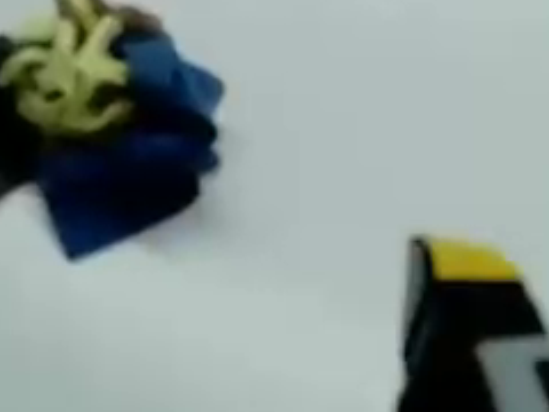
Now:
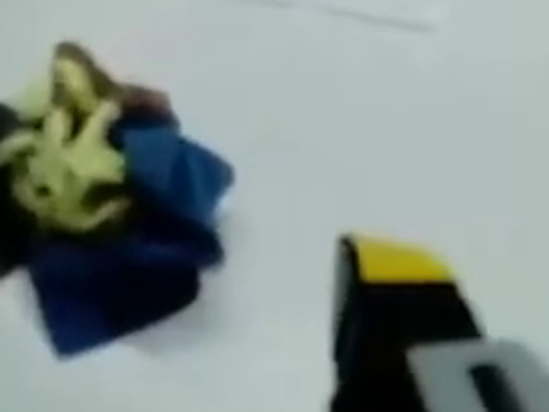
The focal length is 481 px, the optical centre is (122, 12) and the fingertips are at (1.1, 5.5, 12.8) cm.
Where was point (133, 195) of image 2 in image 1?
[136, 98]
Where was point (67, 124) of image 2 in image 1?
[74, 34]
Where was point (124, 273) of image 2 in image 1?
[129, 171]
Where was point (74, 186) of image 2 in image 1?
[82, 87]
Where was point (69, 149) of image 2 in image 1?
[77, 56]
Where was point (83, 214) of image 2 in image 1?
[89, 116]
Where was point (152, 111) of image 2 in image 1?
[148, 28]
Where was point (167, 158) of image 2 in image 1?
[166, 65]
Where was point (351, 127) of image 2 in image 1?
[331, 59]
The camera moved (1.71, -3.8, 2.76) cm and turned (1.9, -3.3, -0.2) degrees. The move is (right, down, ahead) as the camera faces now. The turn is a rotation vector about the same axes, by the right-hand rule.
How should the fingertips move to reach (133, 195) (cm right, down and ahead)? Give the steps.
In image 1: (136, 98)
Lens distortion: too large to triangulate
Depth ≈ 23.4 cm
Right of the camera ≈ 0.6 cm
Down from the camera ≈ 9.4 cm
From the fingertips = (right, down, depth) − fingertips = (0.6, 9.4, 23.4) − (1.1, 5.5, 12.8) = (-0.5, 3.9, 10.6) cm
Is that point where the fingertips would close? no
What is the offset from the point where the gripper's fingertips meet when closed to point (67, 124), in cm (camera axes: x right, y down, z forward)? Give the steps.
In image 1: (74, 34)
Lens distortion: small
Without the rotation = (74, 34) rotated by (-1.9, 3.3, 0.2) degrees = (102, 50)
Parallax in y = 50 − 124 = -74 px
Pixels from centre = 50 − 12 = 38 px
Depth = (focal length × move down − pixels from centre × move ahead) ÷ parallax = (481 × (-3.8) − 38 × 2.76) ÷ (-74) = (-1827.8 − 104.88) ÷ (-74) = -1932.68 ÷ (-74) = 26.1 cm
Right of the camera ≈ -3.1 cm
Down from the camera ≈ 6.3 cm
From the fingertips = (right, down, depth) − fingertips = (-3.1, 6.3, 26.1) − (1.1, 5.5, 12.8) = (-4.2, 0.8, 13.3) cm
Is that point where the fingertips would close? no
